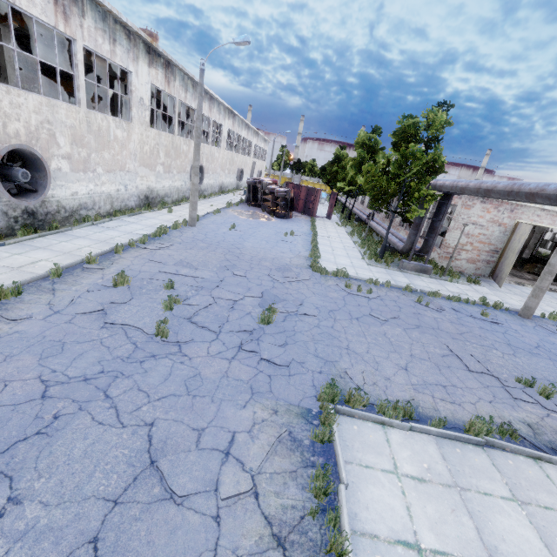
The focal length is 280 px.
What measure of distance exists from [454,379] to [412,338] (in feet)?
6.17

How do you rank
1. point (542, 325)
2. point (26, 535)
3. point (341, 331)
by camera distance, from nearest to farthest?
point (26, 535) < point (341, 331) < point (542, 325)

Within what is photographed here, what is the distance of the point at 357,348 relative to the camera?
807 cm

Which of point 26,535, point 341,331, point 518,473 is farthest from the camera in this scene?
point 341,331

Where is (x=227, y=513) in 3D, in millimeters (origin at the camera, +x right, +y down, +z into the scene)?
(-684, 3165, 3744)

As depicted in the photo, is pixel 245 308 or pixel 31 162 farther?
pixel 31 162

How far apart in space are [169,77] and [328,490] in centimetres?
2501

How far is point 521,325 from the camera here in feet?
39.7

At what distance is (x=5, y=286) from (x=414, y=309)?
13.8 meters

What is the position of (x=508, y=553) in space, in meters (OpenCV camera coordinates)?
(3.23, 3.85, 3.90)

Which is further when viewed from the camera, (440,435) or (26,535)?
(440,435)

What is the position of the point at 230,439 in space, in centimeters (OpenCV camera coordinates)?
(-82, 274, 475)

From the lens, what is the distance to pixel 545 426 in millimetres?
6297

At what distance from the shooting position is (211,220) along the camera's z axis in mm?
20594

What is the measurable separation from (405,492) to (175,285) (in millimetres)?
8250

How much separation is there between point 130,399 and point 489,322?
13.4m

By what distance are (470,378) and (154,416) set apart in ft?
26.2

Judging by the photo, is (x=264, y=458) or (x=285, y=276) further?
(x=285, y=276)

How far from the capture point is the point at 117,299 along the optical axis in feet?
26.7

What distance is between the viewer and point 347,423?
18.1 ft

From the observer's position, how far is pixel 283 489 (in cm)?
415

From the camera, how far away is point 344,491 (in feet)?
13.6

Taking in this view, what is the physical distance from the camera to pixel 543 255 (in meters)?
34.1
